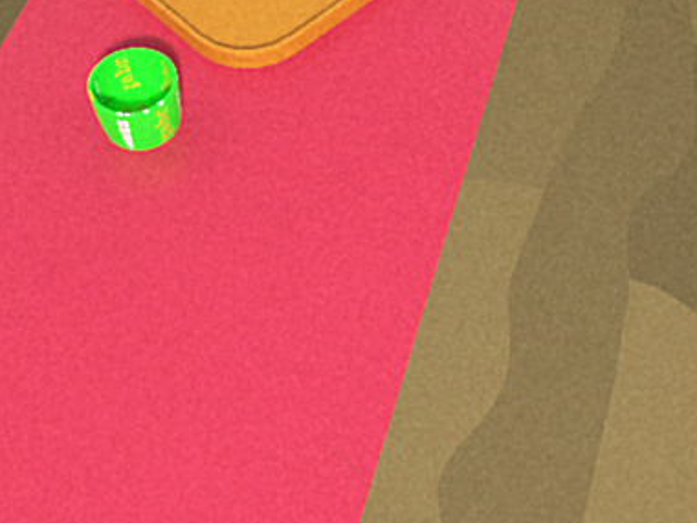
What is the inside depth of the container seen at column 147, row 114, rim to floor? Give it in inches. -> 0.9
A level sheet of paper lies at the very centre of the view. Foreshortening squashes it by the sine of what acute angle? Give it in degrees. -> 58
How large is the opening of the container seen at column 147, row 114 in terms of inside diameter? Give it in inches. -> 1.3
